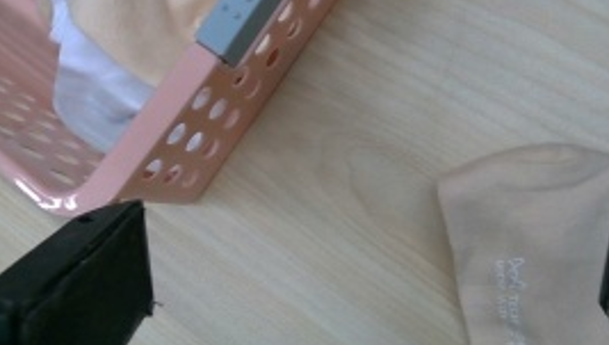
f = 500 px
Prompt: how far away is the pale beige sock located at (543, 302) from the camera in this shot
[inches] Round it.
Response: Approximately 7 inches

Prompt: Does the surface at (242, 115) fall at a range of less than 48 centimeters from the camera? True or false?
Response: True

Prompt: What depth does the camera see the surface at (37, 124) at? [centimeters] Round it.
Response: Approximately 20 centimeters

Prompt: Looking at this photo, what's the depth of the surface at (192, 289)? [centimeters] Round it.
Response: Approximately 22 centimeters

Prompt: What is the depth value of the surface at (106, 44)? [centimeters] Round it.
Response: Approximately 20 centimeters

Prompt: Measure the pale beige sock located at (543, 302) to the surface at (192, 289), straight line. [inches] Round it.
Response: Approximately 6 inches

